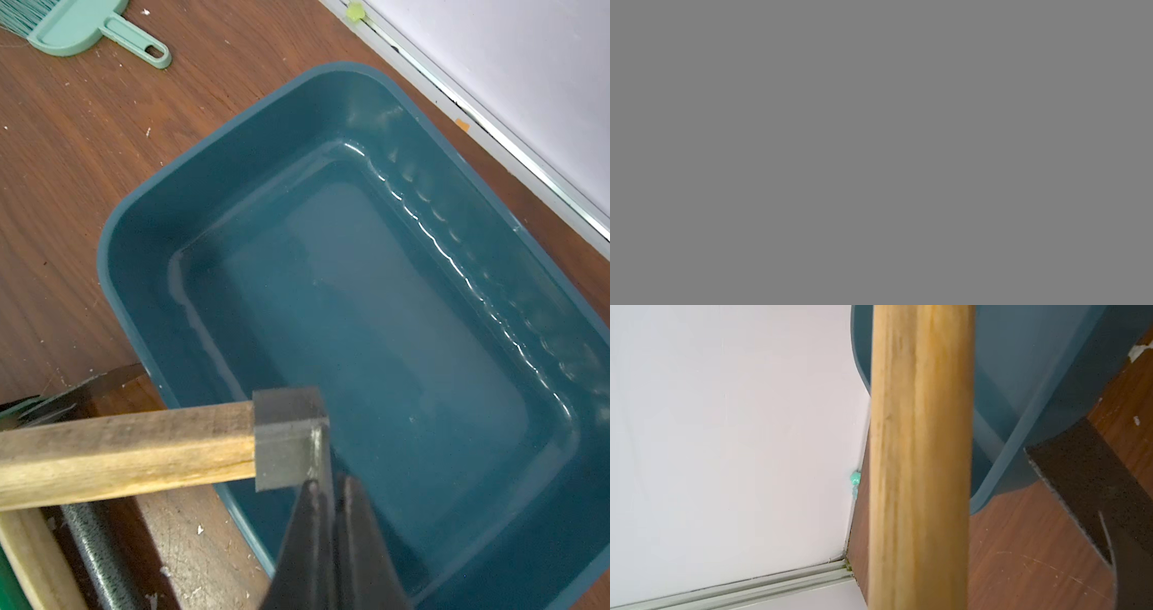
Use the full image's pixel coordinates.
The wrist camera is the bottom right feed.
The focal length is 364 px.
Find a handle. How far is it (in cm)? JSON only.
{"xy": [921, 394], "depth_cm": 7.9}
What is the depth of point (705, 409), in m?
0.444
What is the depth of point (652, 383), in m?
0.401
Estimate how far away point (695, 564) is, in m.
0.570
